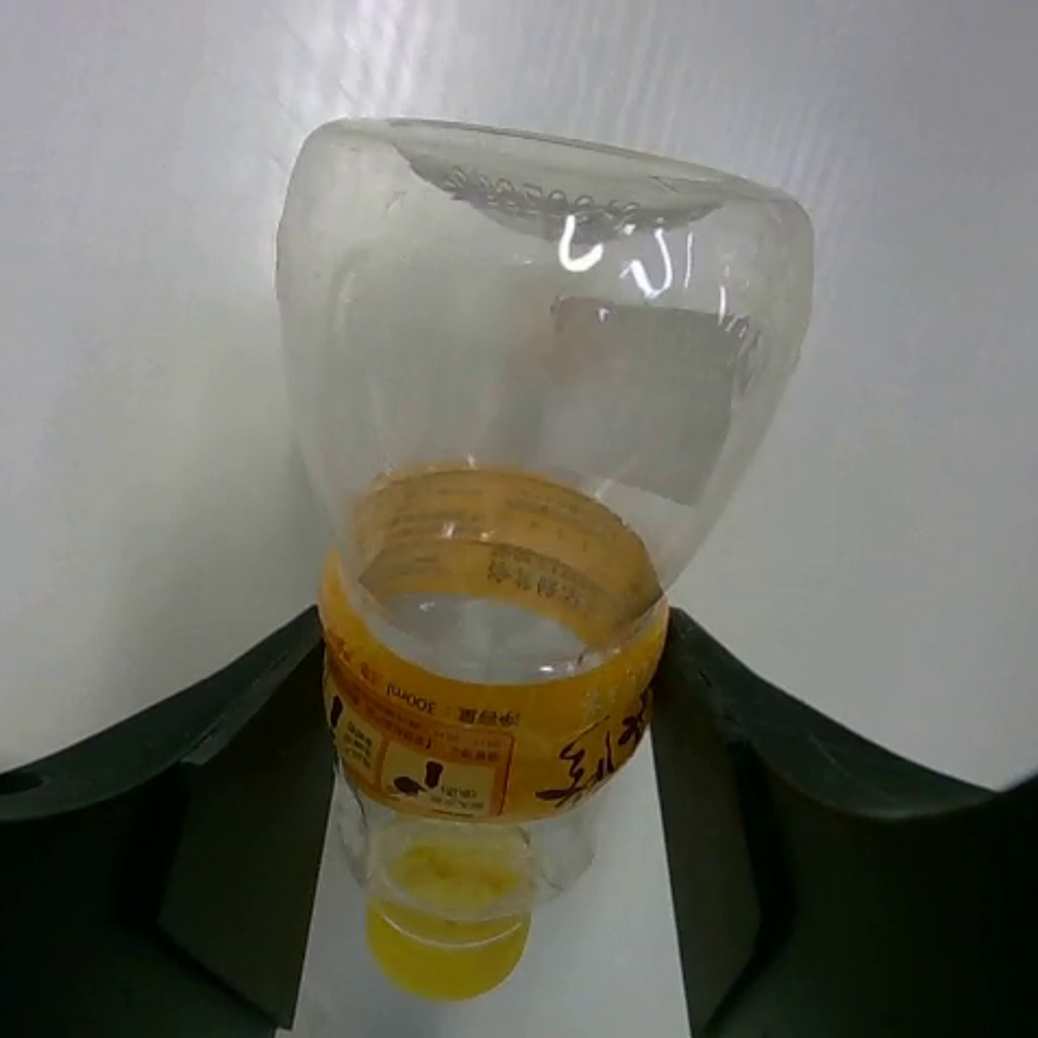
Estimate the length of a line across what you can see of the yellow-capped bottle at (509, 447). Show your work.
True size ≈ 17.4 cm
Edges: (402, 984), (570, 143)
Size in pixels = √((570 - 402)² + (984 - 143)²) = 858 px
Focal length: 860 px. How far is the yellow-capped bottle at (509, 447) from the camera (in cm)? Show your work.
Distance = focal length · true size / size in pixels = 860 · 17.4 / 858 = 17.4 cm
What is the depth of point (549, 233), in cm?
18.8
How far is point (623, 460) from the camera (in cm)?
19.9
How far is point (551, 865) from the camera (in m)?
0.14
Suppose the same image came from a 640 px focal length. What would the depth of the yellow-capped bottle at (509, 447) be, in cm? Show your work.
Distance = focal length · true size / size in pixels = 640 · 17.4 / 858 = 13.0 cm
